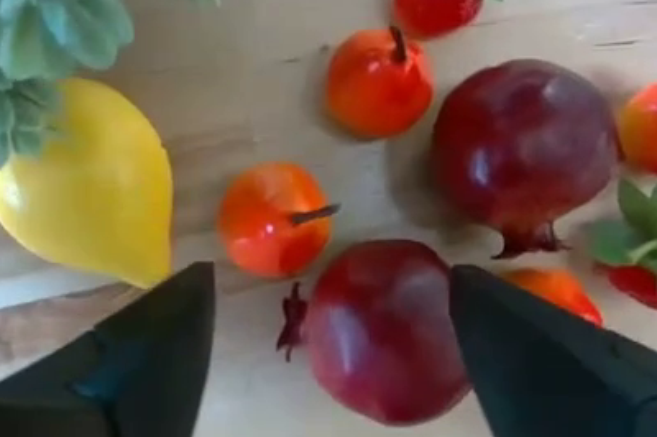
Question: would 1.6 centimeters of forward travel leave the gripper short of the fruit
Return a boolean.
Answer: True

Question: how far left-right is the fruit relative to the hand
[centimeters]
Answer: 5.3 centimeters right

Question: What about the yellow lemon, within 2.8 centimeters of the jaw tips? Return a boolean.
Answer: False

